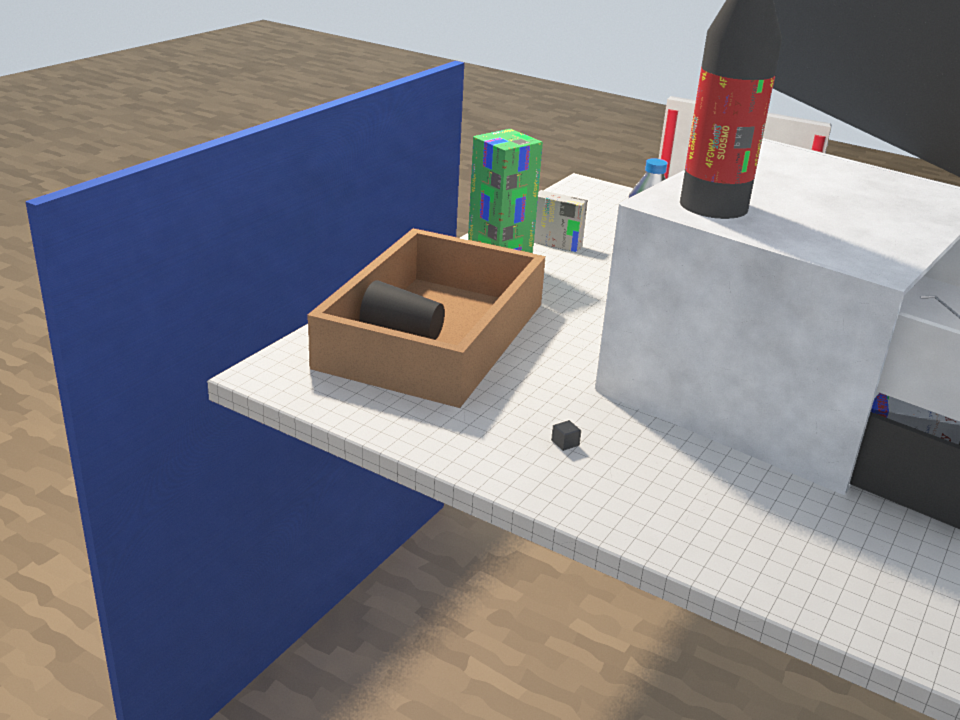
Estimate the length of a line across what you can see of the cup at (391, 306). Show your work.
Real size ≈ 10.3 cm
Opposite edges: (363, 299), (443, 319)
Apparent size = √((443 - 363)² + (319 - 299)²) = 82 px
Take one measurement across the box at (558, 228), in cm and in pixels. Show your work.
Real size ≈ 8.3 cm
Opposite edges: (556, 247), (563, 195)
Apparent size = √((563 - 556)² + (247 - 195)²) = 52 px
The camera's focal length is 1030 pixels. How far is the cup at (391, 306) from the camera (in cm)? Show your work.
Distance = focal length · real size / apparent size = 1030 · 10.3 / 82 = 129.4 cm
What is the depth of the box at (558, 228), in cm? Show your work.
Distance = focal length · real size / apparent size = 1030 · 8.3 / 52 = 164.4 cm
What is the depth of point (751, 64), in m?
1.028
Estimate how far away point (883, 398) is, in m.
1.131
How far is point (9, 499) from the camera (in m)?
2.443
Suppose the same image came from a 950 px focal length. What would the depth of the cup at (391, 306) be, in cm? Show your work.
Distance = focal length · real size / apparent size = 950 · 10.3 / 82 = 119.3 cm
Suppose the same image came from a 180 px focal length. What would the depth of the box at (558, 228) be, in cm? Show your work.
Distance = focal length · real size / apparent size = 180 · 8.3 / 52 = 28.7 cm
